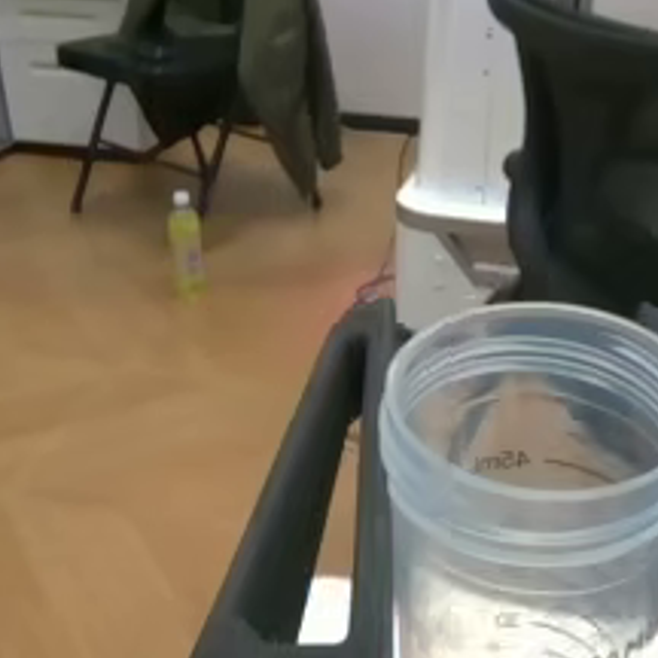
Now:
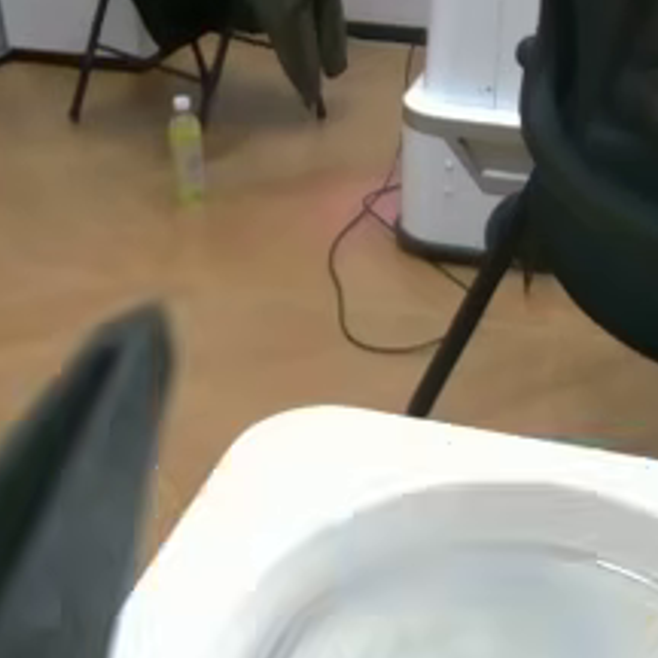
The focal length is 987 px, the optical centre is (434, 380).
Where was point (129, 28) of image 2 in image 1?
[131, 123]
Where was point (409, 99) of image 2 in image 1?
[402, 196]
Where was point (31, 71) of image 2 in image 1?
[35, 162]
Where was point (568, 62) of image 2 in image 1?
[552, 183]
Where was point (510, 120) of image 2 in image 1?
[498, 220]
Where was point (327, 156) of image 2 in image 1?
[322, 246]
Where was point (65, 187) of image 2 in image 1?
[66, 278]
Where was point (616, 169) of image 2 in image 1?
[599, 283]
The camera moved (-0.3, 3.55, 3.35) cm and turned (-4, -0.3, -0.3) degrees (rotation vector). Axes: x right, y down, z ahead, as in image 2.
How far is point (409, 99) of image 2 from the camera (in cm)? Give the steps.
Match in image 1: (402, 196)
Lens distortion: small
Without the rotation = (402, 196) rotated by (4, 0.3, 0.3) degrees = (408, 124)
Disparity in y = 124 - 99 = 25 px
Pixels from centre = 124 - 380 = -256 px
Depth = (focal length · move down - pixels from centre · move ahead) / disparity = (987 · 3.55 - (-256) · 3.35) / 25 = (3503.85 - (-857.6)) / 25 = 4361.45 / 25 = 174.5 cm
